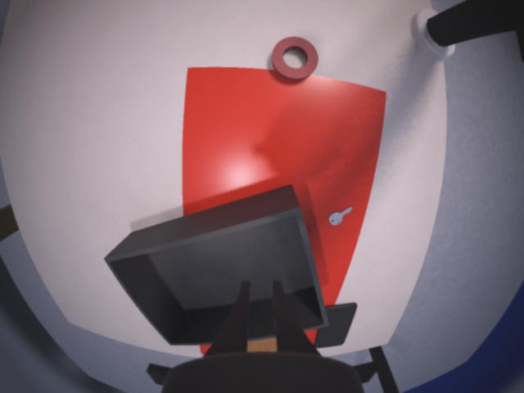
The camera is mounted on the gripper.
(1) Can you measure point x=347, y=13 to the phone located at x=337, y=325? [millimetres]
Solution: roughly 576 millimetres
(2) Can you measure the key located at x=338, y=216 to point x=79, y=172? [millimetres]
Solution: roughly 467 millimetres
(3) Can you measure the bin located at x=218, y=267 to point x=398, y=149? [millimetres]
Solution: roughly 353 millimetres
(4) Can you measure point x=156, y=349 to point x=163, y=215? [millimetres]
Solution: roughly 463 millimetres
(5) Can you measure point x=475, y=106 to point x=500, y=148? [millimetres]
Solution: roughly 534 millimetres
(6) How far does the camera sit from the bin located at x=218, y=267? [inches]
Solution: roughly 14.1 inches
